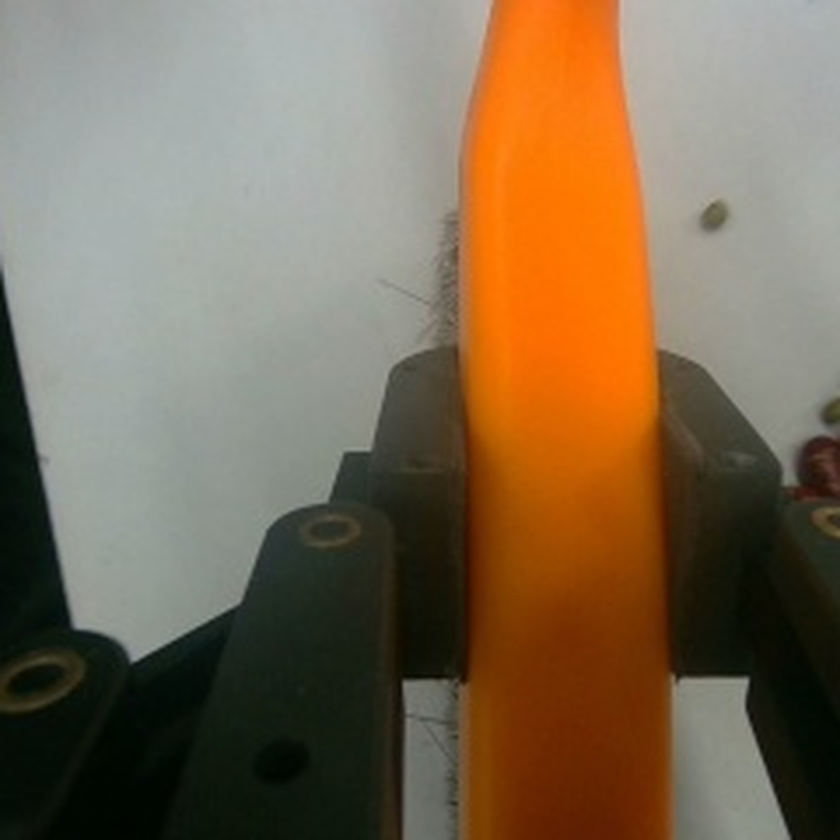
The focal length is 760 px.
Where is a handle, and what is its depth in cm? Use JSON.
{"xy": [558, 348], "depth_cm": 7.2}
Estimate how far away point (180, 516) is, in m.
0.170
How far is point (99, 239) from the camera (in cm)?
19.3
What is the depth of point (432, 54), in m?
0.190
